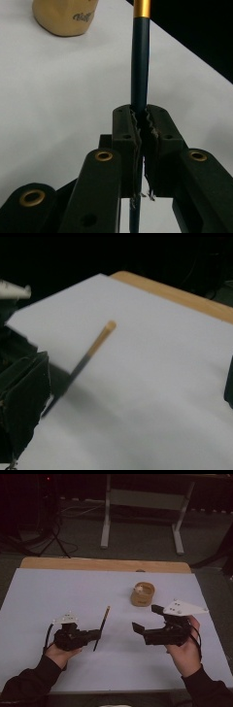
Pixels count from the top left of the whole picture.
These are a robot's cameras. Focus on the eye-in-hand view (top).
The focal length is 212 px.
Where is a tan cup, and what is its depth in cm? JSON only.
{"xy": [63, 17], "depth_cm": 26.9}
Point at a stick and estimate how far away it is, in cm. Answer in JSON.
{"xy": [139, 62], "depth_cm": 8.6}
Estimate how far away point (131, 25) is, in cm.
43.1
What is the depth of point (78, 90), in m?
0.238
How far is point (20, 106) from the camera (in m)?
0.191
